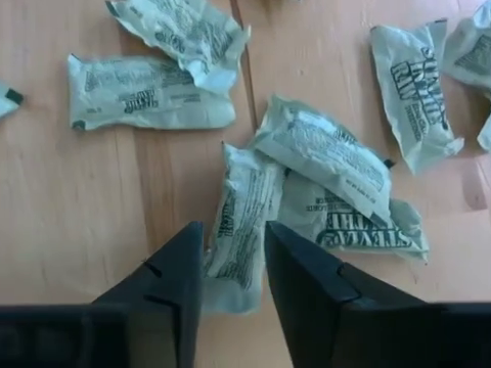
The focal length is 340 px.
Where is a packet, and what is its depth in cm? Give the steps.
Position in the image: (133, 91)
Endpoints: (71, 92), (210, 92)
Span in the image = 210 - 71 = 139 px
True span ~ 4.7 cm
Distance = focal length * true span / span in the image = 340 * 4.7 / 139 = 11.5 cm
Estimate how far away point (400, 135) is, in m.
0.121
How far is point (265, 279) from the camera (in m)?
0.117
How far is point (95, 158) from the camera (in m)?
0.116
